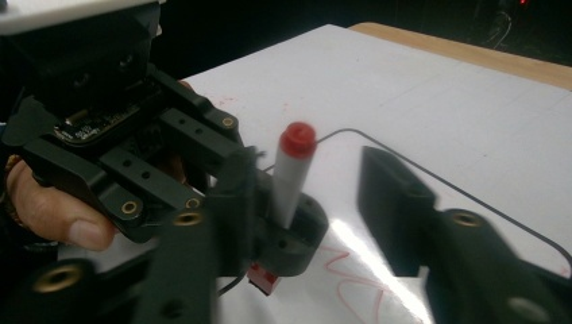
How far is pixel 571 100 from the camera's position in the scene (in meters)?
0.29

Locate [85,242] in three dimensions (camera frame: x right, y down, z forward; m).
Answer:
(-0.082, 0.033, 0.119)

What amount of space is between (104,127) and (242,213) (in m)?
0.09

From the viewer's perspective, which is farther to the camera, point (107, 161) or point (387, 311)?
point (387, 311)

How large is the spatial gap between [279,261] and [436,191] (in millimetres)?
173

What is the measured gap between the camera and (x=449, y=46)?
1.512 feet

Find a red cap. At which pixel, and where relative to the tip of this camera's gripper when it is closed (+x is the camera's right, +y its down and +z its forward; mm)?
(298, 138), offset (-6, -12, -40)

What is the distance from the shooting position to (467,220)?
0.218 feet

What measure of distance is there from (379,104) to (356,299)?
0.752 feet

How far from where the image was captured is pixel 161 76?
153 mm

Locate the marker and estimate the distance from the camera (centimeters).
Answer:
[290,178], 9.3 centimeters

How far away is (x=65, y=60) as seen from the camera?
0.10 meters

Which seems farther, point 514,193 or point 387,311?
point 514,193

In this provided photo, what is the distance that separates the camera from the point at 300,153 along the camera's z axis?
72 millimetres

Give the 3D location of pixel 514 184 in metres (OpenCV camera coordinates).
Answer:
(0.179, 0.018, 0.227)

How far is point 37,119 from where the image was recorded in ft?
0.39

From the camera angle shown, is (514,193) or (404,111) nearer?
(514,193)

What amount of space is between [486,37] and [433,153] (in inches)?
67.89

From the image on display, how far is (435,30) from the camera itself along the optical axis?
1.43m
